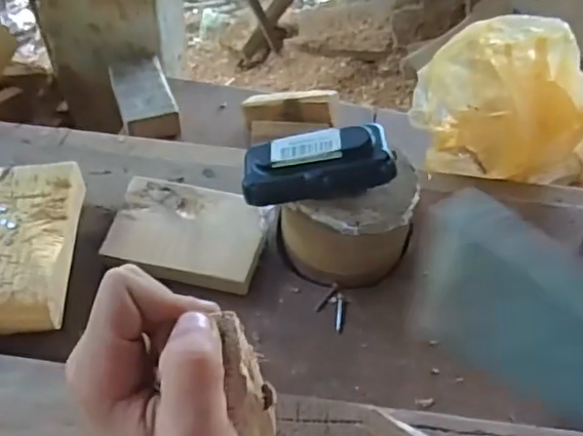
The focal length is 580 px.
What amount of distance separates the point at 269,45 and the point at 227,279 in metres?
2.007

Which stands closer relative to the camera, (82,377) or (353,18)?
(82,377)

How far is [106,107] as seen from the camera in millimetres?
795

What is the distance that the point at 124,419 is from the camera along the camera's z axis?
202mm

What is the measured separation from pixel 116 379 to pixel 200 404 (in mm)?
35

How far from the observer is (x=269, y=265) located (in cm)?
46.7

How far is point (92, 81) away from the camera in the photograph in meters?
0.778

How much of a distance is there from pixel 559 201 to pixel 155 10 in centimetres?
50.0

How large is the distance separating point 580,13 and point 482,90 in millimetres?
1169

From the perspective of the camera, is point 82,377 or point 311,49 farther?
point 311,49

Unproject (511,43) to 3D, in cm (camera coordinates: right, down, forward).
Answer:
(22.0, -17.5, 58.1)

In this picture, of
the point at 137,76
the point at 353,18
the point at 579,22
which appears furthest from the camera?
the point at 353,18

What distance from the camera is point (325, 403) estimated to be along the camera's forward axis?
368 mm

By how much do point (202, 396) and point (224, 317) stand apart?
37mm

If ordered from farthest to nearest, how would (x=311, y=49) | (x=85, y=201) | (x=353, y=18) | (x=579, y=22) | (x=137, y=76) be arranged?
(x=353, y=18)
(x=311, y=49)
(x=579, y=22)
(x=137, y=76)
(x=85, y=201)

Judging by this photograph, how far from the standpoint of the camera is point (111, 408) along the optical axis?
0.660 feet

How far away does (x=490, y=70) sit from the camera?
59.4 cm

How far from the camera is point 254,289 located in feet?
1.473

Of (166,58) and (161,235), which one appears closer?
(161,235)

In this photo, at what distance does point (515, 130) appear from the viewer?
59.3 cm

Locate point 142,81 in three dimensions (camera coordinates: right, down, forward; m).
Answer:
(-0.179, -0.164, 0.704)

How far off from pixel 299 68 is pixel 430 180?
1.720 meters

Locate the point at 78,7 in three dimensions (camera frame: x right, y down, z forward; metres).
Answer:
(-0.256, -0.253, 0.708)
